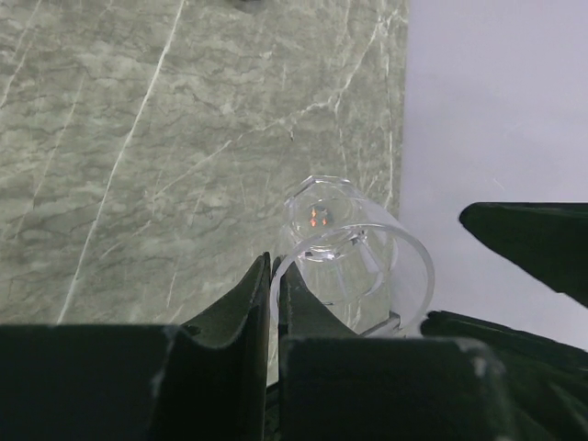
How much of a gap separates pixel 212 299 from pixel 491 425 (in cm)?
32.7

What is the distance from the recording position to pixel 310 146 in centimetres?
41.8

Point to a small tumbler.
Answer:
(344,258)

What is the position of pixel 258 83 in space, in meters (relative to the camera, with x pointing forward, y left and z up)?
(0.353, 0.034, 0.138)

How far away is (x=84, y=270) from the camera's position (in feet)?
0.83

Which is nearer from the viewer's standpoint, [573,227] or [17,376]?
[17,376]

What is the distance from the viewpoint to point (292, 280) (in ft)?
0.37

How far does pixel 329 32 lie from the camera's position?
424mm

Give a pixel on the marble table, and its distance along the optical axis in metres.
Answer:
(138, 138), 0.274 metres

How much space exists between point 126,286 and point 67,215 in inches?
2.69

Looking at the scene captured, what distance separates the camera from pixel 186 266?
31.4 centimetres

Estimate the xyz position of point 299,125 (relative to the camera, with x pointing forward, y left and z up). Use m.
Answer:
(0.400, -0.007, 0.108)

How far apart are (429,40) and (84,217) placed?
1.844ft

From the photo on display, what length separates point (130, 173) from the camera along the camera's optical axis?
0.27 m

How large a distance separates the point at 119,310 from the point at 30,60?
180 millimetres

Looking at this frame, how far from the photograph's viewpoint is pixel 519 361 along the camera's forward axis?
0.319 ft

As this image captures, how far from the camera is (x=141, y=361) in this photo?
3.2cm

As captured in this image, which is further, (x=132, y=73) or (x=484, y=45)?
(x=484, y=45)

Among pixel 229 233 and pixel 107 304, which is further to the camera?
pixel 229 233
